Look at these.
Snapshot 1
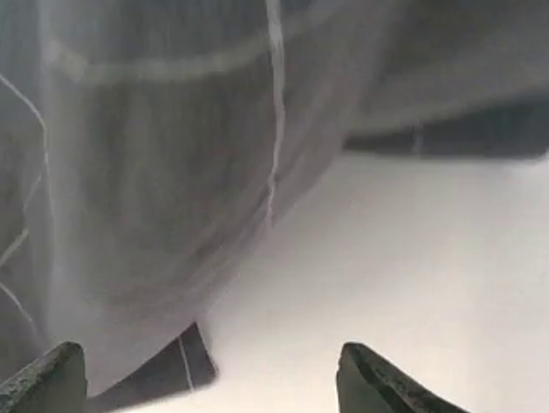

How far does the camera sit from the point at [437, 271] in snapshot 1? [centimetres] 35.6 cm.
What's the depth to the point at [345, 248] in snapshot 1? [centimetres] 35.6 cm.
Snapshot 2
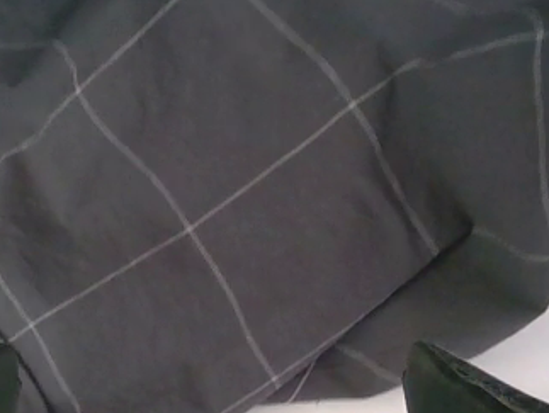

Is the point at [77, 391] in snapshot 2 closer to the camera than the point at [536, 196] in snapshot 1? Yes.
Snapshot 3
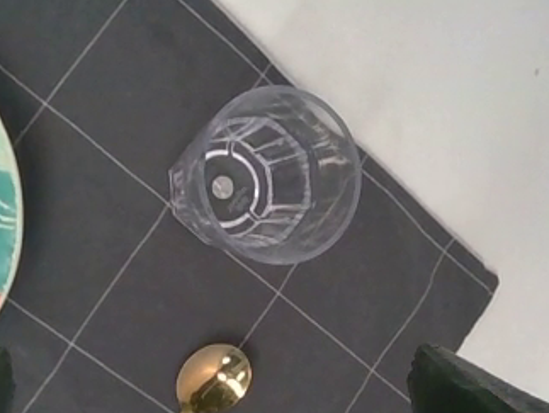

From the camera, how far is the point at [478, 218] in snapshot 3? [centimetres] 47.6 cm.
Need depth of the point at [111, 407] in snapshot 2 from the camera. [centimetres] 31.0 cm.
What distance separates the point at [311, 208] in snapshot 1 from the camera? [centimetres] 35.8 cm.
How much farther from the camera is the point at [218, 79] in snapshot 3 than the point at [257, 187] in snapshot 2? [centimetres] 6.6 cm.
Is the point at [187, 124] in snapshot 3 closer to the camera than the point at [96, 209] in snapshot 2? No.
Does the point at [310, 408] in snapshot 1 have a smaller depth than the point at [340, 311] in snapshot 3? Yes.
